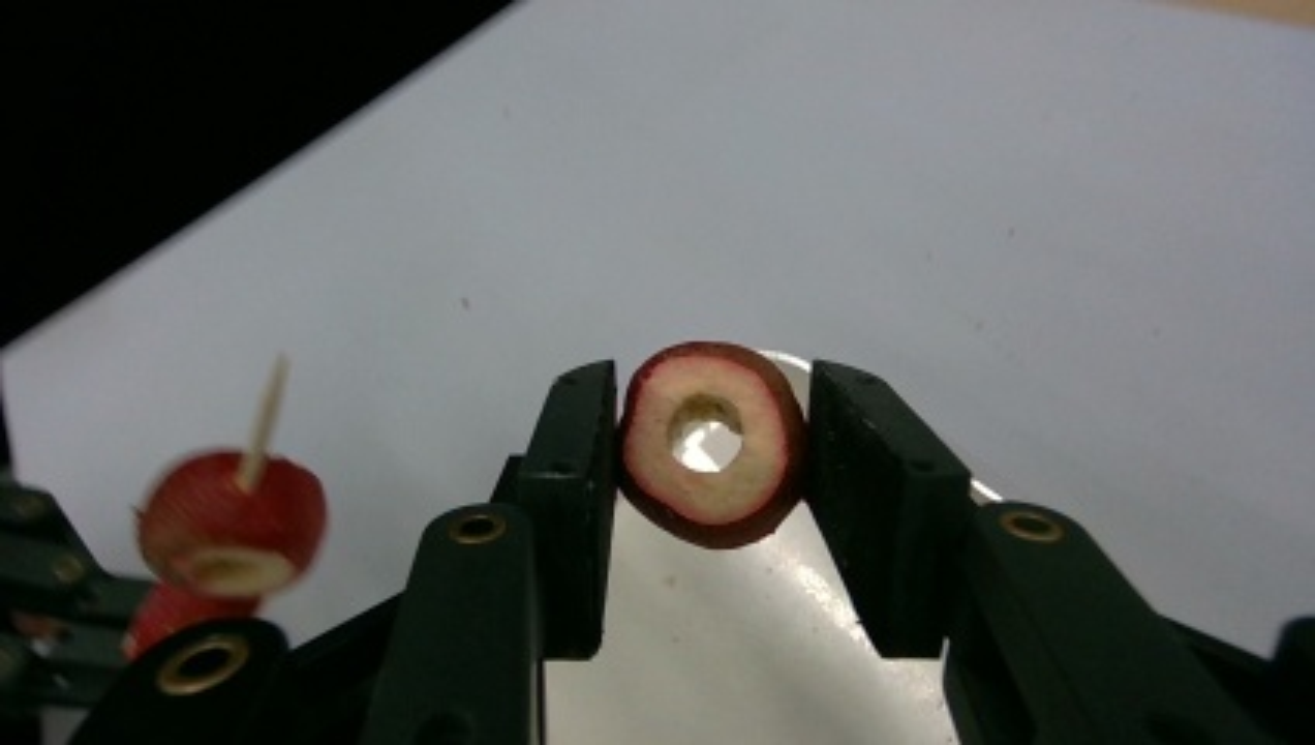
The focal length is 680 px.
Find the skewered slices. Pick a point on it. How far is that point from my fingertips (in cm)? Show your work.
Where the fingertips would meet: at (709, 411), depth ≈ 11.2 cm
Skewered slices: at (234, 519), depth ≈ 11.6 cm
Ahead = object depth - fingertip depth = 11.6 - 11.2 = 0.4 cm
Right of the fingertips ≈ -8.2 cm
Down from the fingertips ≈ 1.9 cm
Total distance = sqrt(ahead^2 + right^2 + down^2) = sqrt(0.4^2 + (-8.2)^2 + 1.9^2) = 8.4 cm
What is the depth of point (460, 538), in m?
0.067
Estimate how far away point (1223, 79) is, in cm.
24.1
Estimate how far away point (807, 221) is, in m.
0.260
